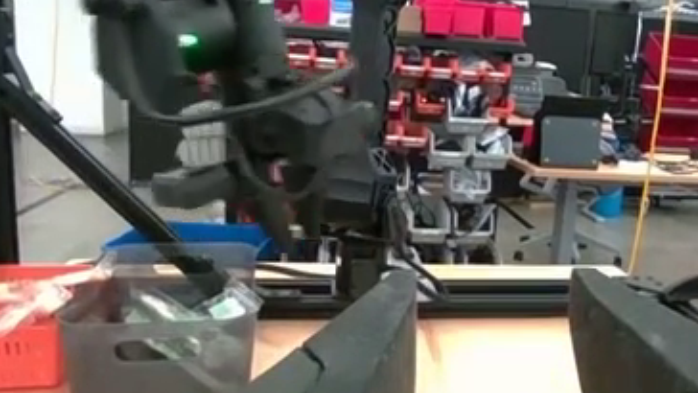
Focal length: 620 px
- camera depth of point (394, 369): 3 in
- camera depth of point (280, 215): 19 in
- camera depth of point (480, 175): 87 in
